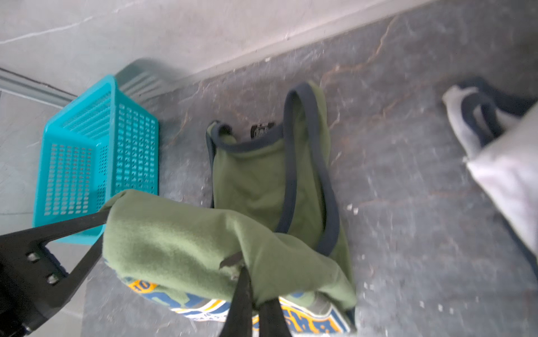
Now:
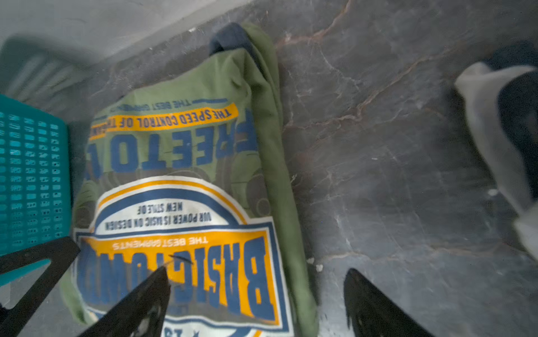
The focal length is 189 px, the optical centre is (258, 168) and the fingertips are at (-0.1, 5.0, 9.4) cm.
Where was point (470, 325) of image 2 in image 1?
[452, 237]
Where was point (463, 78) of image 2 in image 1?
[446, 94]
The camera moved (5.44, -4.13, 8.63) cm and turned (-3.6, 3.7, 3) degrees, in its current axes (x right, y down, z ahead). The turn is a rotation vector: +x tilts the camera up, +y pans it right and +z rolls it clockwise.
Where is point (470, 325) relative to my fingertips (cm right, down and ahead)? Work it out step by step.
Same point in image 1: (452, 237)
Lens distortion: small
Corrected for the turn = (452, 237) rotated by (3.6, -3.7, -3) degrees = (428, 211)
Disparity in y = 211 - 325 = -114 px
Pixels from centre = 211 - 168 = 43 px
Depth = (focal length · move down - pixels from centre · move ahead) / disparity = (189 · (-4.13) - 43 · 8.63) / (-114) = (-780.57 - 371.09) / (-114) = -1151.66 / (-114) = 10.1 cm
Right of the camera ≈ 11.4 cm
Down from the camera ≈ 7.8 cm
From the fingertips = (right, down, depth) - fingertips = (11.4, 7.8, 10.1) - (-0.1, 5.0, 9.4) = (11.5, 2.8, 0.7) cm
Between the fingers? no
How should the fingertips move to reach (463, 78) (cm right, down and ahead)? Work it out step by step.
Same point in image 1: (446, 94)
Lens distortion: small
Corrected for the turn = (446, 94) rotated by (3.6, -3.7, -3) degrees = (424, 76)
Disparity in x = 424 - 463 = -39 px
Pixels from centre = 424 - 258 = 166 px
Depth = (focal length · move right - pixels from centre · move ahead) / disparity = (189 · 5.44 - 166 · 8.63) / (-39) = (1028.16 - 1432.58) / (-39) = -404.42 / (-39) = 10.4 cm
Right of the camera ≈ 11.3 cm
Down from the camera ≈ -4.6 cm
From the fingertips = (right, down, depth) - fingertips = (11.3, -4.6, 10.4) - (-0.1, 5.0, 9.4) = (11.4, -9.6, 1.0) cm
Between the fingers? no
